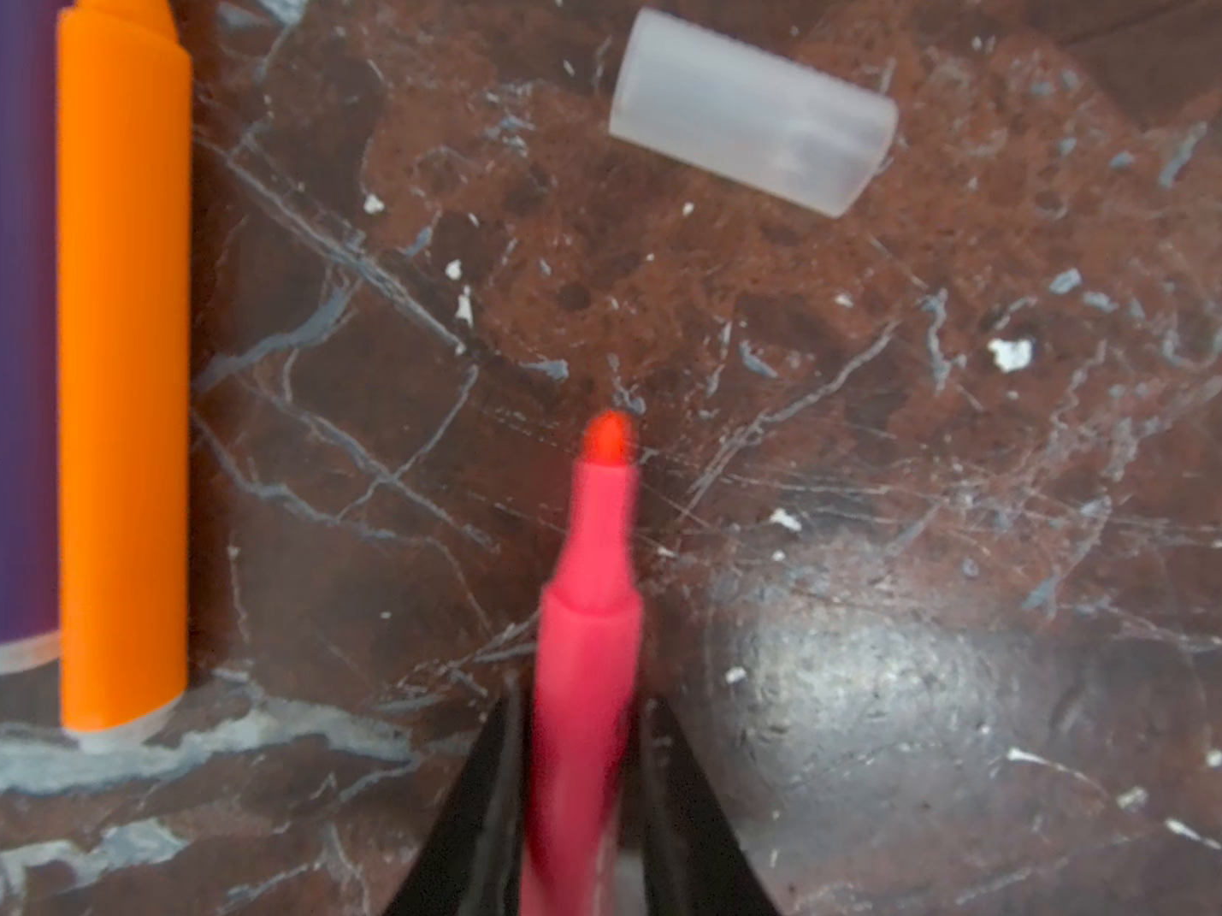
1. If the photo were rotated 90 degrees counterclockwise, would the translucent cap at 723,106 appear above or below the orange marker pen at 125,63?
above
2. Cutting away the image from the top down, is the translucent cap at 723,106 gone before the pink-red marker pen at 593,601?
yes
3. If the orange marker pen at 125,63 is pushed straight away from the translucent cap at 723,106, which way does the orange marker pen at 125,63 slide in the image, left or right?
left
